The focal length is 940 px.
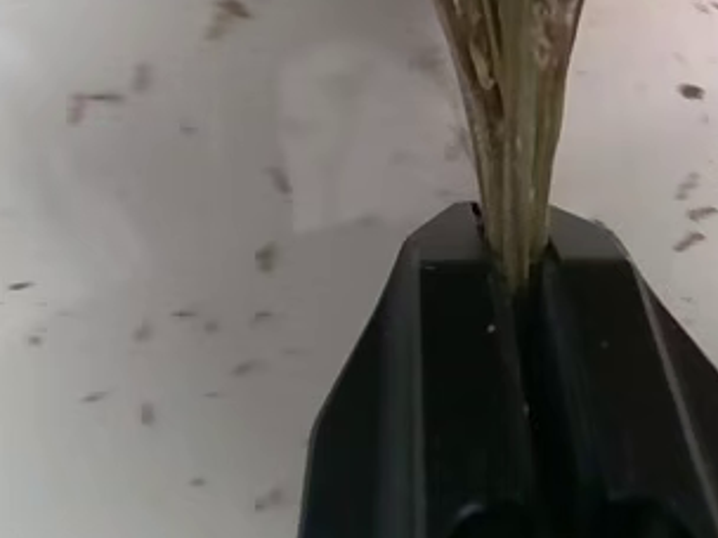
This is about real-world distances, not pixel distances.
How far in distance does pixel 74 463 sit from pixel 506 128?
73mm

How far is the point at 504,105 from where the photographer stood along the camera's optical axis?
8.1 cm

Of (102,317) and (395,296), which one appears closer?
(395,296)

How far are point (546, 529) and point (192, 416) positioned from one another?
0.060 meters

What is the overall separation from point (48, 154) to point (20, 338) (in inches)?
0.94

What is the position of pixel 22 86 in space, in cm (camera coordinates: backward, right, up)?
(-12.2, -4.4, 2.4)

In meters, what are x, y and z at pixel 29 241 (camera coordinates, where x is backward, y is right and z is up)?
(-0.122, -0.042, 0.004)

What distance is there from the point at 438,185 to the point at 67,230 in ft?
0.158

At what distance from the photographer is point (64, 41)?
12.1cm

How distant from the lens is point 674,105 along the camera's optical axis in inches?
4.78

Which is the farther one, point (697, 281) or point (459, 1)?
point (697, 281)

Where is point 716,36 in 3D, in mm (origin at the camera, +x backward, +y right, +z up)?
(-121, 49, 32)

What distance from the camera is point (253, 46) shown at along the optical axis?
120 mm

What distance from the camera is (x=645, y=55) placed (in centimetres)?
12.1

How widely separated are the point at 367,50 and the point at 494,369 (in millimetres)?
61

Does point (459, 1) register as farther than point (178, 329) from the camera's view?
No

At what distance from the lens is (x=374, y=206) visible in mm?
120

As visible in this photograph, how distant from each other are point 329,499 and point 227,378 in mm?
56

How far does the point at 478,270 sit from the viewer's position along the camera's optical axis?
0.080m

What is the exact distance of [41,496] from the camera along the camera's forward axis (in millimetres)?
122

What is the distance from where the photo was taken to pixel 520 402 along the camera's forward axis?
7.0 centimetres
